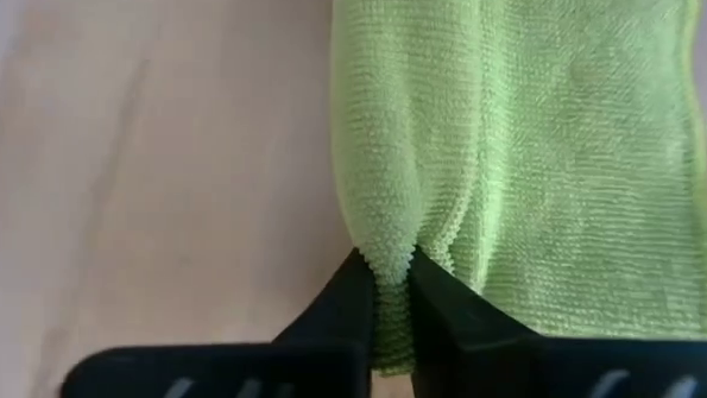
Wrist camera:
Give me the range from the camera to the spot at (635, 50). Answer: 11.7 centimeters
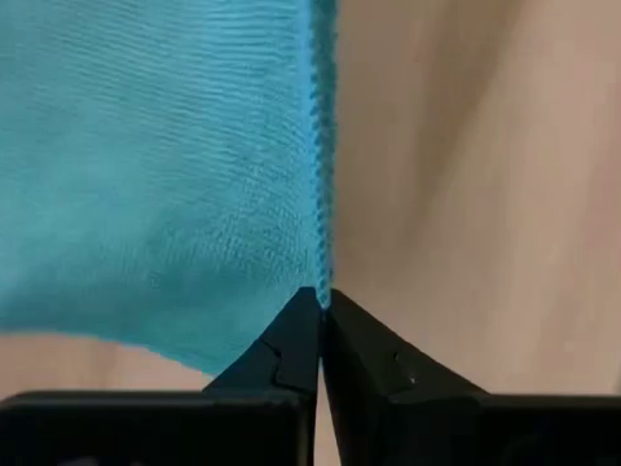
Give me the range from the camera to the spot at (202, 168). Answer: 12.4 centimeters
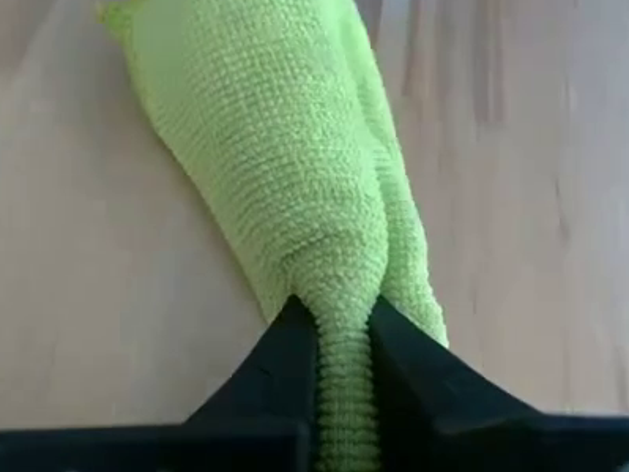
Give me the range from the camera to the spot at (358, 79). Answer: 12.8 centimeters
